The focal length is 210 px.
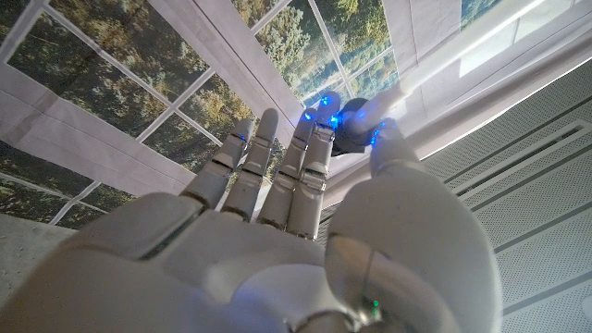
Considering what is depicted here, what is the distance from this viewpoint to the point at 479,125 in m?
0.637

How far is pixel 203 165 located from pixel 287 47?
0.332 m

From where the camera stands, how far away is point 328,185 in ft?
2.319

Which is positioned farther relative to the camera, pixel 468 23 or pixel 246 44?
pixel 468 23

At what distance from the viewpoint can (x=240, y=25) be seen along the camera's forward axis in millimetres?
359

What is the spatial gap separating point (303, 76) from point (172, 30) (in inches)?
9.55

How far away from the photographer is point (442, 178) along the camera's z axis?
1223mm

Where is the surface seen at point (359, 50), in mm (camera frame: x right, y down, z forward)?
(126, -240, 435)

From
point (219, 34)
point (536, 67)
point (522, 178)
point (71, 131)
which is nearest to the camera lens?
point (219, 34)

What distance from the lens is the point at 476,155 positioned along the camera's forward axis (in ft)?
3.893

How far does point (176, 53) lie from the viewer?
36.1 cm

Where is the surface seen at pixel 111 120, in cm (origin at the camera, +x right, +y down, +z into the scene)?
(-37.0, -9.7, 40.7)

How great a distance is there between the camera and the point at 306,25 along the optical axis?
38.3cm

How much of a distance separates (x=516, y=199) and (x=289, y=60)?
1271 mm

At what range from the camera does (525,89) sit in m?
0.593

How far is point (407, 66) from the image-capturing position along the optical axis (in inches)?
19.04

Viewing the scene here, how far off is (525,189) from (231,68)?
1400mm

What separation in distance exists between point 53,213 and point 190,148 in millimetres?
392

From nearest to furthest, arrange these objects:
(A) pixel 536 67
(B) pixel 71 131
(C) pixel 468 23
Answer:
(B) pixel 71 131 → (C) pixel 468 23 → (A) pixel 536 67

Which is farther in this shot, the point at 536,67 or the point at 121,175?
the point at 536,67

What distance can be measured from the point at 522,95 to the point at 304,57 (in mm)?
663

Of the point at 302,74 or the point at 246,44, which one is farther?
the point at 302,74

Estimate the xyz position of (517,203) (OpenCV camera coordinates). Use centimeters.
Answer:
(105.1, 13.4, 99.8)
